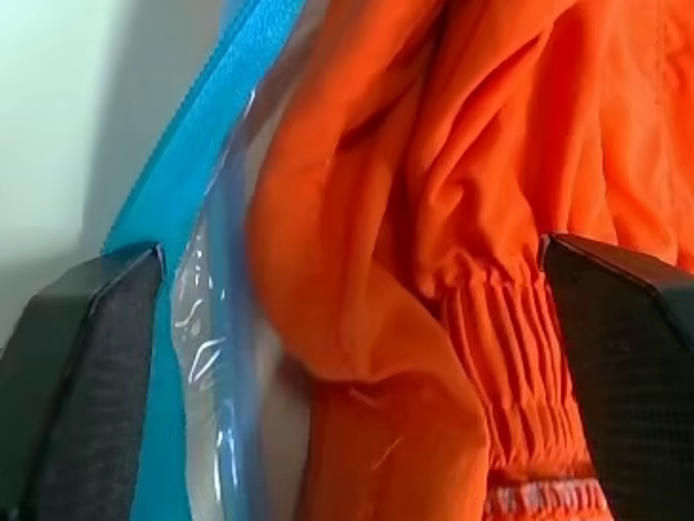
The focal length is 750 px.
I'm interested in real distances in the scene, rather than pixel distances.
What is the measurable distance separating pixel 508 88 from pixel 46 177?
71 mm

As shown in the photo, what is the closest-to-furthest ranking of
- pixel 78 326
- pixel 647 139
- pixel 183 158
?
pixel 78 326 → pixel 183 158 → pixel 647 139

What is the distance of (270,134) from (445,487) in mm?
57

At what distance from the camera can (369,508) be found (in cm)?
10.7

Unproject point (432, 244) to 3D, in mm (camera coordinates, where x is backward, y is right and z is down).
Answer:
(-115, 13, -3)

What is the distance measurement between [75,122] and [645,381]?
0.078 meters

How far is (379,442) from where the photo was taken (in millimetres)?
110

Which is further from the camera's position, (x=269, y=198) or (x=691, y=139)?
(x=691, y=139)

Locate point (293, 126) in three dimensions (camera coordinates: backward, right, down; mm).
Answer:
(-107, -8, -19)

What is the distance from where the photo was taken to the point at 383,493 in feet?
0.352

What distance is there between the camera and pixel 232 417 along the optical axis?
11.4cm

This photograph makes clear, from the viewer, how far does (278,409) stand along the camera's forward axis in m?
0.116

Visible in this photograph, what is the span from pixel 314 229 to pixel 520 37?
0.044m

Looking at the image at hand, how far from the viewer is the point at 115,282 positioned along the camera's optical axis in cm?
8.1

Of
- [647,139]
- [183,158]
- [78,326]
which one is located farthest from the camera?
[647,139]

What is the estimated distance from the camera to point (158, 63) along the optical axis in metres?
0.108

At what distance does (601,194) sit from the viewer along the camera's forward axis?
0.136m

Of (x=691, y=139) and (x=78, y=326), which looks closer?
(x=78, y=326)

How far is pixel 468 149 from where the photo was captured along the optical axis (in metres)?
0.119

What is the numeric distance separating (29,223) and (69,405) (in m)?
0.038

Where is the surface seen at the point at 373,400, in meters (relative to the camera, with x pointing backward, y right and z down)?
(-0.113, 0.004, 0.020)

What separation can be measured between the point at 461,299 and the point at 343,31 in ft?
0.145

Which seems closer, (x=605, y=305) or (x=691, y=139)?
(x=605, y=305)
